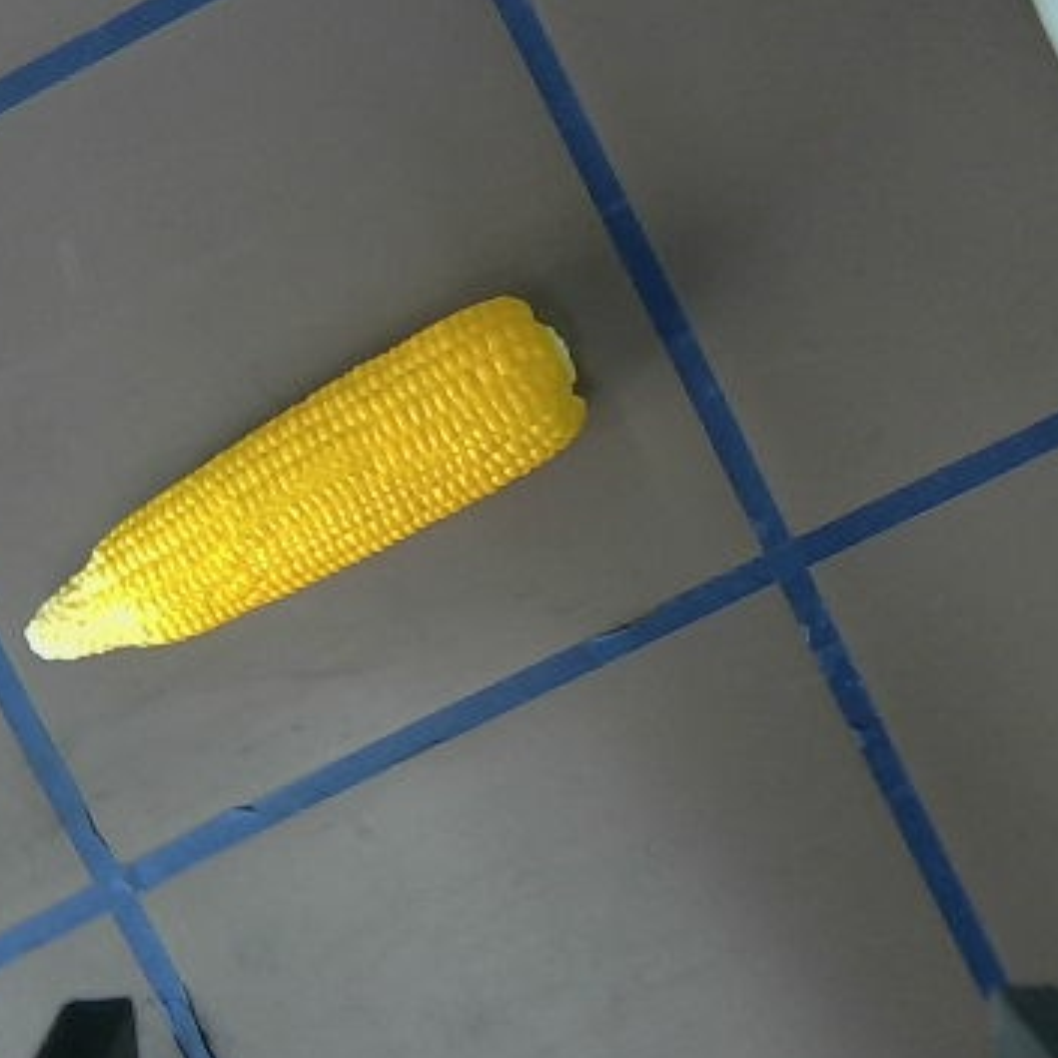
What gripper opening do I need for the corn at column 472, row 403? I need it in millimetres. roughly 47 millimetres
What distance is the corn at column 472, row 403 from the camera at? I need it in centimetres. roughly 39.3 centimetres
